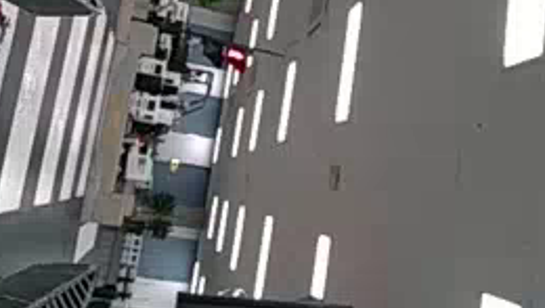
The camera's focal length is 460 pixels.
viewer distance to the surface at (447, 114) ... 2.80 meters
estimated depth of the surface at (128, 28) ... 6.24 meters
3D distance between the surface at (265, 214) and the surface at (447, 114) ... 4.40 meters
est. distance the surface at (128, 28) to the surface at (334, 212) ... 3.98 meters
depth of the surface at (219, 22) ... 12.37 meters
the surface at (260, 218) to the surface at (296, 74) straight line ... 2.32 meters
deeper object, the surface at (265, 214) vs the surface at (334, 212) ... the surface at (265, 214)
